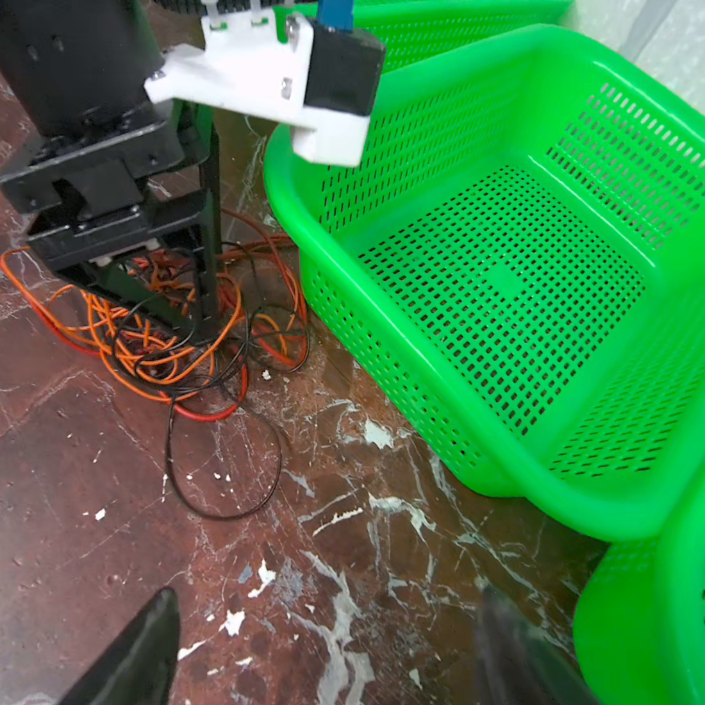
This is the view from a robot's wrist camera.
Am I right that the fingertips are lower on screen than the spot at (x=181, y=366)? Yes
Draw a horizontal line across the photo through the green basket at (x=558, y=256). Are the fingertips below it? Yes
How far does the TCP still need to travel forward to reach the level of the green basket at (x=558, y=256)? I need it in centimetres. Around 31.5 centimetres
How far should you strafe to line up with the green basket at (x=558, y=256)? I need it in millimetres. 212 millimetres to the right
